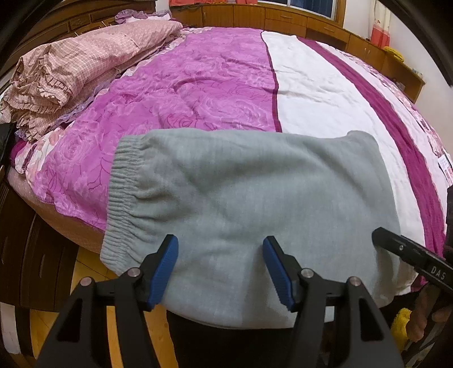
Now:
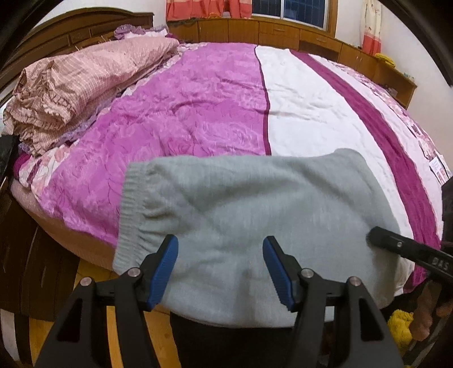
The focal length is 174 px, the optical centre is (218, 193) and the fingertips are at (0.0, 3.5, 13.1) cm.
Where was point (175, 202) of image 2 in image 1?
[172, 180]
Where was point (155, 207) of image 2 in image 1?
[149, 186]
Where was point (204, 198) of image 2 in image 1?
[208, 176]
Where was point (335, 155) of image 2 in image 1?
[350, 138]
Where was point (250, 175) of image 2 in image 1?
[263, 151]
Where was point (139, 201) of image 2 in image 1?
[130, 180]
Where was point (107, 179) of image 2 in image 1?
[100, 158]
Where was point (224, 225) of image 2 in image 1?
[232, 209]
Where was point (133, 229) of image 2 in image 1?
[123, 213]
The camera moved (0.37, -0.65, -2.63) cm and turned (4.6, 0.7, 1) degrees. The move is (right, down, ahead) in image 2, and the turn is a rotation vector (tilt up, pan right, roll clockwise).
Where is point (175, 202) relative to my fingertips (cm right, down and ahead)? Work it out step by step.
Match in image 1: (172, 180)
Lens distortion: small
Corrected for the turn = (172, 180) rotated by (-4.6, -0.7, -1) degrees = (170, 195)
Parallax in y = 195 − 202 = -7 px, too small to triangulate
Depth ≈ 15.0 cm
Right of the camera = (x − centre x) × depth / focal length = (175 − 218) × 15.0 / 174 = -3.7 cm
Down from the camera = (y − centre y) × depth / focal length = (202 − 193) × 15.0 / 174 = 0.8 cm
From the fingertips = (right, down, depth) − fingertips = (-3.7, 0.8, 15.0) − (0.0, 3.5, 13.1) = (-3.7, -2.7, 1.9) cm
Between the fingers? no
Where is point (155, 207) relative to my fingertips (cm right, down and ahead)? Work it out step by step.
Match in image 1: (149, 186)
Lens distortion: small
Corrected for the turn = (149, 186) rotated by (-4.6, -0.7, -1) degrees = (147, 201)
Parallax in x = 147 − 155 = -8 px, too small to triangulate
Depth ≈ 14.8 cm
Right of the camera ≈ -5.7 cm
Down from the camera ≈ 1.2 cm
From the fingertips = (right, down, depth) − fingertips = (-5.7, 1.2, 14.8) − (0.0, 3.5, 13.1) = (-5.7, -2.3, 1.7) cm
Between the fingers? no
